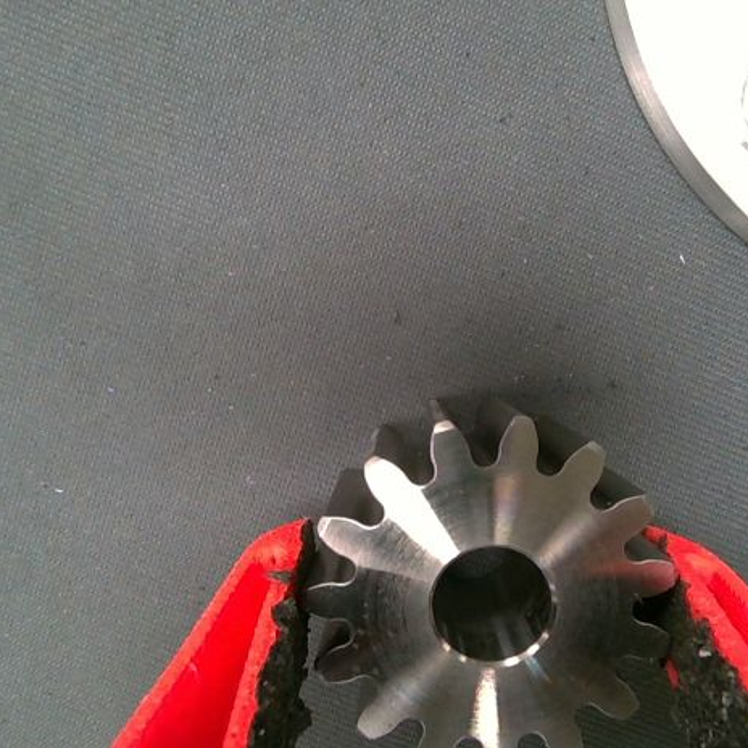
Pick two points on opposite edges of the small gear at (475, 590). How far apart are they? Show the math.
Actual size ≈ 4.1 cm
Edges: (326, 517), (617, 659)
Apparent size = √((617 - 326)² + (659 - 517)²) = 324 px
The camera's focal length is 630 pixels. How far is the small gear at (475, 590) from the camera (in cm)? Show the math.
Distance = focal length × actual size / apparent size = 630 × 4.1 / 324 = 8.0 cm
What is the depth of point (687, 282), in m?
0.110
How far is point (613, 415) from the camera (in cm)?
11.3
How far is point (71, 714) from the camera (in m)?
0.117
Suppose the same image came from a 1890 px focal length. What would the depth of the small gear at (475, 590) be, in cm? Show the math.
Distance = focal length × actual size / apparent size = 1890 × 4.1 / 324 = 23.9 cm
